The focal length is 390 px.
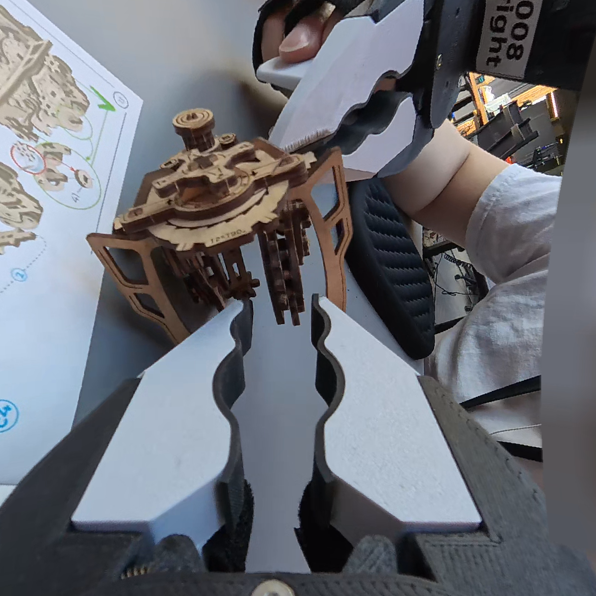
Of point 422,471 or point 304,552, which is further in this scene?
point 304,552

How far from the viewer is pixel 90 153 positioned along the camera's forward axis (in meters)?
0.143

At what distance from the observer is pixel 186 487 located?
6.5 centimetres

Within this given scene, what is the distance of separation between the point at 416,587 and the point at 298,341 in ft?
0.571

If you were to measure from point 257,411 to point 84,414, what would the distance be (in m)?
0.081

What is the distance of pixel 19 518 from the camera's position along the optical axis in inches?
2.34

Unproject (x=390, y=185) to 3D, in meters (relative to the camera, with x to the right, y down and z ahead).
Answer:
(0.102, -0.120, 0.445)

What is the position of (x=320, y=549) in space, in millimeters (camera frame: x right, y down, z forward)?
(11, 121, 174)

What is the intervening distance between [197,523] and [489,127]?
3.520m

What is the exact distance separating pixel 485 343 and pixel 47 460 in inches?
15.37

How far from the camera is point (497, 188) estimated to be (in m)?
0.429

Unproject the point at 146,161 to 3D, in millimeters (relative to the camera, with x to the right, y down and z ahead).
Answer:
(-63, -55, 165)

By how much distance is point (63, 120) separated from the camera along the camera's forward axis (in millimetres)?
138

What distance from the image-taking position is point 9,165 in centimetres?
11.7

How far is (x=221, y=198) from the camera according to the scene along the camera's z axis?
10.9cm

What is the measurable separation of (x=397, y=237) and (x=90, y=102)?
0.952 feet

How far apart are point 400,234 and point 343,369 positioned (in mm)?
320

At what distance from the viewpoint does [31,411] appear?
0.325 feet

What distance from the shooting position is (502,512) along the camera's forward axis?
0.205 ft
